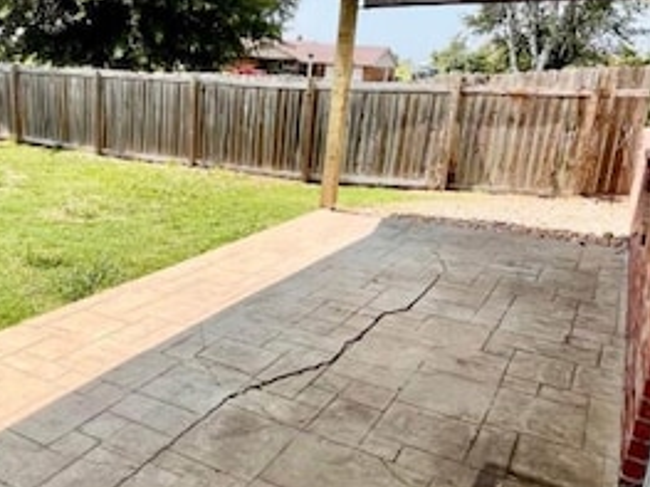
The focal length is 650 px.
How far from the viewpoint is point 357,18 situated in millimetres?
6424

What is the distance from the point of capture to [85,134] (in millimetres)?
10238

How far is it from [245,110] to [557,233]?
178 inches

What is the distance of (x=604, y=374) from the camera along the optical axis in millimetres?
3688

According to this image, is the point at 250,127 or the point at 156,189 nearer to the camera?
the point at 156,189

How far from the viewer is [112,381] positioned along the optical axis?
302 centimetres

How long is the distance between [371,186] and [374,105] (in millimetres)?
1068

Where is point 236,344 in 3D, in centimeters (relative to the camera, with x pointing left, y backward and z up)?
(52, -356, -55)

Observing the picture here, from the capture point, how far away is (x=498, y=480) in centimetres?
266

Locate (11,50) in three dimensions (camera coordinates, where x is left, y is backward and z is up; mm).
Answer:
(6886, -13176, 4221)

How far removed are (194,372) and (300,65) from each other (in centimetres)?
2890

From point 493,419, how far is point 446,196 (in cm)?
538

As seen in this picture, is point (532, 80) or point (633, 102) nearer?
point (633, 102)

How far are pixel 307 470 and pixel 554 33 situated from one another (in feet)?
87.7

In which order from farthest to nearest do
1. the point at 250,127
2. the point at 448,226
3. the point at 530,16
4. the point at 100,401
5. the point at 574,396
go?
the point at 530,16 → the point at 250,127 → the point at 448,226 → the point at 574,396 → the point at 100,401

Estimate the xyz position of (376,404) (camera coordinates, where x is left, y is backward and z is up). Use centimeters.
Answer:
(-21, -311, -74)

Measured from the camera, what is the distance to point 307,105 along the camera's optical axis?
8793mm

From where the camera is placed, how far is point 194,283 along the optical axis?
4451 millimetres

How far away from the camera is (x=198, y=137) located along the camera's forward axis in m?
9.45

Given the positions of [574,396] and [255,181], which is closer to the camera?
[574,396]

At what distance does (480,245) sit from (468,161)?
288cm

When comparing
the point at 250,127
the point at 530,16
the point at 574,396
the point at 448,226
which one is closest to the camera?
the point at 574,396

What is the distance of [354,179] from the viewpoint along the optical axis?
8.96 metres
